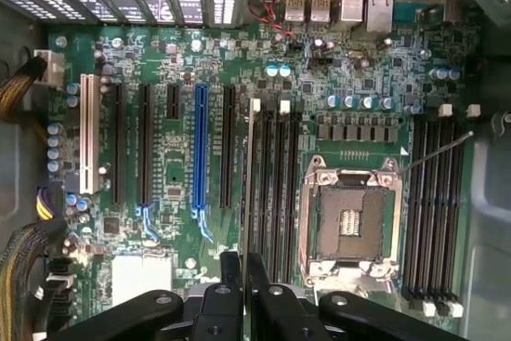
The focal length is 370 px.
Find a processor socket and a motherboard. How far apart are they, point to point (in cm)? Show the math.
Processor socket: pixel (349, 219), depth ≈ 27.8 cm
Motherboard: pixel (177, 47), depth ≈ 27.1 cm
Difference across the image ≈ 18.3 cm
Depth difference = 27.8 − 27.1 = 0.7 cm
Distance = √(difference across the image² + depth difference²) = √(18.3² + 0.7²) = 18.3 cm
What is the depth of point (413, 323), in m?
0.089
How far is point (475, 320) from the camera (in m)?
0.270
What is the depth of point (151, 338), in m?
0.094
